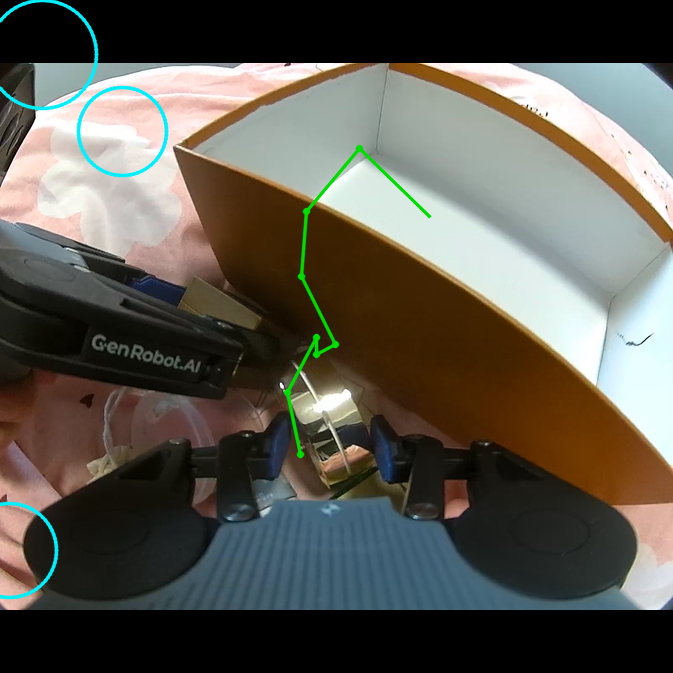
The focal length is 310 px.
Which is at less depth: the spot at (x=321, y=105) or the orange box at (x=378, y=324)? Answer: orange box at (x=378, y=324)
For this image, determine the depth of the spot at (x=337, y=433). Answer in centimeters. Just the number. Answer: 12.7
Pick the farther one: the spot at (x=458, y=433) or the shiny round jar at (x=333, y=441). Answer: spot at (x=458, y=433)
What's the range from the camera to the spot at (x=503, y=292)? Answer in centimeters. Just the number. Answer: 21.4
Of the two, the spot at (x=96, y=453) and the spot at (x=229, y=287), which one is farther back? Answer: spot at (x=229, y=287)
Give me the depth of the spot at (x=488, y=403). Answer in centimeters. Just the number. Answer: 11.2
